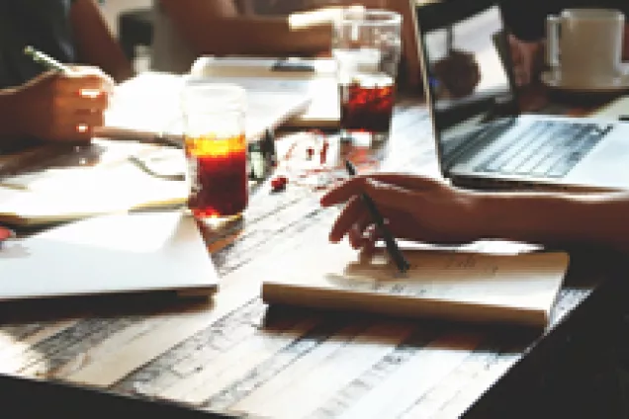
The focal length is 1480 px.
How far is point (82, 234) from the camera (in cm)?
136.2
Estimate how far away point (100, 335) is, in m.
1.196
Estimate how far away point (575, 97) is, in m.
1.913
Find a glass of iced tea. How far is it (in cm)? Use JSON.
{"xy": [215, 148], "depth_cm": 143.2}
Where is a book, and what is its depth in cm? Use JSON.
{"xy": [425, 284], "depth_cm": 123.8}
